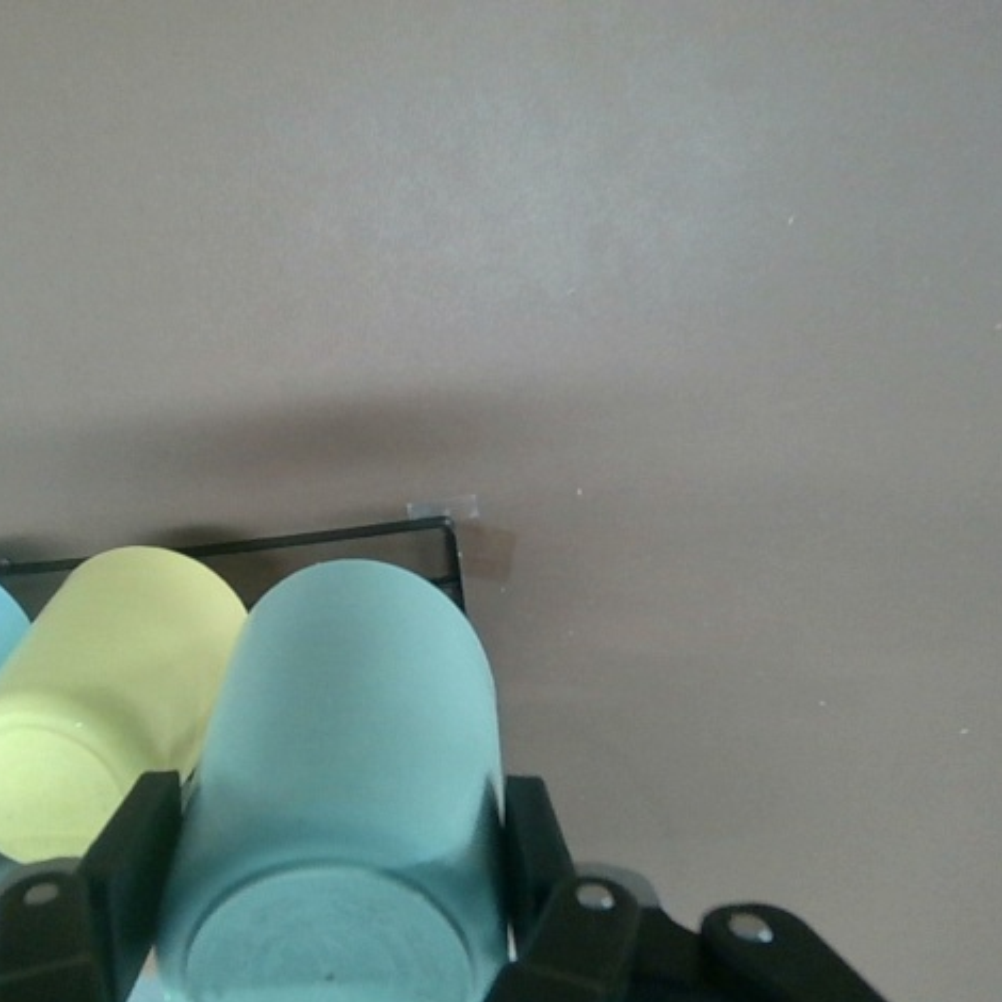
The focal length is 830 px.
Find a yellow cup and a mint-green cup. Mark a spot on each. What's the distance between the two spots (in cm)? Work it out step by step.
Yellow cup: at (105, 693), depth ≈ 21.5 cm
Mint-green cup: at (333, 894), depth ≈ 12.6 cm
Offset in the image plane ≈ 6.8 cm
Depth offset = 21.5 - 12.6 = 8.9 cm
Straight-line distance = √(offset in the image plane² + depth offset²) = √(6.8² + 8.9²) = 11.2 cm
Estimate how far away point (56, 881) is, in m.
0.115
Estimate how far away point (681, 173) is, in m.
0.321
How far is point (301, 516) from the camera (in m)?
0.358
